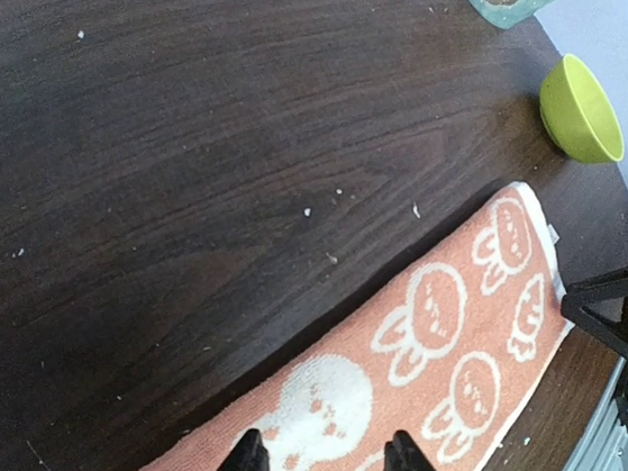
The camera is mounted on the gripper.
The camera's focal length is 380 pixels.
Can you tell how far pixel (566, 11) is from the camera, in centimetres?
Pixel (566, 11) lies at roughly 39.2 cm from the camera.
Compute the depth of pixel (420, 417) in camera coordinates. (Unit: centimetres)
Looking through the camera, pixel (420, 417) is about 16.9 cm away.
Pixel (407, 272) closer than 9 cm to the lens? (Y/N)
N
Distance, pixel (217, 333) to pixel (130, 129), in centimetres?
Pixel (217, 333) and pixel (130, 129) sit about 9.8 cm from each other.
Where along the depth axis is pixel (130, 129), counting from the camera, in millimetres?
From the viewpoint of this photo, pixel (130, 129) is 153 mm away.
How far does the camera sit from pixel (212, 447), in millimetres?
Seen from the camera, pixel (212, 447) lies at a depth of 124 mm.
